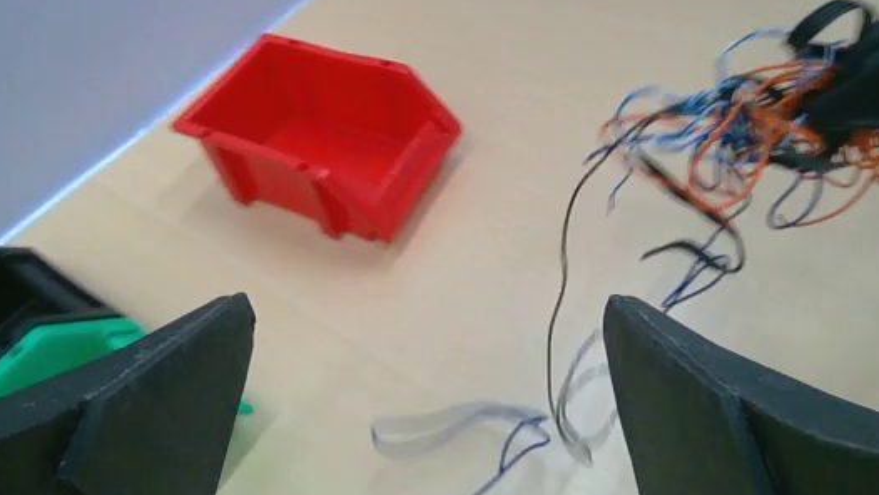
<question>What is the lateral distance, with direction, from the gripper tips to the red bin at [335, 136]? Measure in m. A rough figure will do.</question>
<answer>My estimate is 0.09 m left.</answer>
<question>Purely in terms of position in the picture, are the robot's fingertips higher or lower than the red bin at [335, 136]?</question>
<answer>The robot's fingertips are lower in the picture.</answer>
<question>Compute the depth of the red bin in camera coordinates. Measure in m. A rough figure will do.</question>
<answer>The red bin sits about 0.56 m away.</answer>
